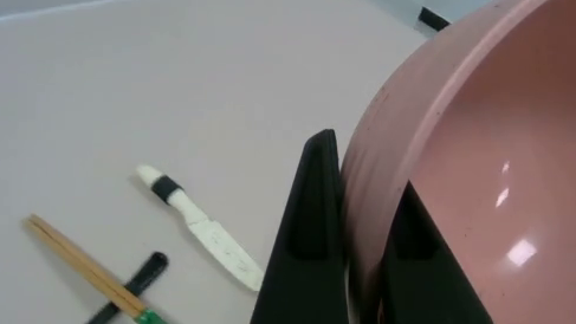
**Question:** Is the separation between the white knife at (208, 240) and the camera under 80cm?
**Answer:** yep

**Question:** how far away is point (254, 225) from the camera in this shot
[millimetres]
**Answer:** 423mm

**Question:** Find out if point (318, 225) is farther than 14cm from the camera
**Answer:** nope

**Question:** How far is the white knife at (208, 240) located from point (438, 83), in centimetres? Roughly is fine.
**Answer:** 35cm

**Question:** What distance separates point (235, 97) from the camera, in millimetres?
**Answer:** 572mm

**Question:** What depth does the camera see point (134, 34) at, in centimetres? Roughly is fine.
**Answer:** 65cm

